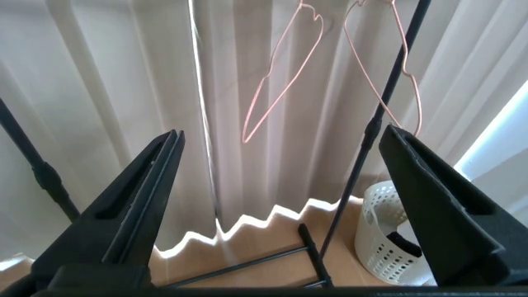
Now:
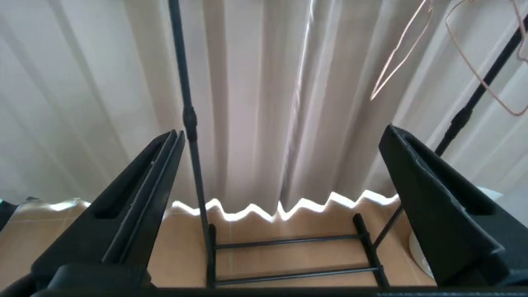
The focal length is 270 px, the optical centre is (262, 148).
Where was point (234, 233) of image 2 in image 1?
[172, 272]
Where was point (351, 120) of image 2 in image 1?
[274, 135]
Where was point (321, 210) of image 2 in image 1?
[265, 225]
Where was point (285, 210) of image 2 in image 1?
[224, 231]
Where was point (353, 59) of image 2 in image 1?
[258, 73]
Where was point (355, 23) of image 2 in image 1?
[249, 35]
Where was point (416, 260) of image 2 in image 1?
[362, 263]
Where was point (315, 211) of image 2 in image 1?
[259, 227]
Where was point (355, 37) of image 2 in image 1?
[253, 50]
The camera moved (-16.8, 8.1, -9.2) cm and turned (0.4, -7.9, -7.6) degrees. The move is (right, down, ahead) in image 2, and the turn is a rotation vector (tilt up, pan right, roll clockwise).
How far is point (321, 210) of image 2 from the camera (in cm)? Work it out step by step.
Match in image 1: (265, 225)
Lens distortion: small
Without the rotation = (265, 225) rotated by (-0.4, 7.9, 7.6) degrees = (292, 230)
Parallax in x = 292 - 321 = -29 px
Pixels from centre = 292 - 262 = 30 px
Depth = (focal length * move right - pixels from centre * move ahead) / parallax = (270 * (-16.8) - 30 * (-9.2)) / (-29) = (-4536 - (-276)) / (-29) = -4260 / (-29) = 146.9 cm
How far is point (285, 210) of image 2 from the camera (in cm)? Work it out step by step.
Match in image 1: (224, 231)
Lens distortion: small
Without the rotation = (224, 231) rotated by (-0.4, 7.9, 7.6) degrees = (251, 229)
Parallax in x = 251 - 285 = -34 px
Pixels from centre = 251 - 262 = -11 px
Depth = (focal length * move right - pixels from centre * move ahead) / parallax = (270 * (-16.8) - (-11) * (-9.2)) / (-34) = (-4536 - 101.2) / (-34) = -4637.2 / (-34) = 136.4 cm
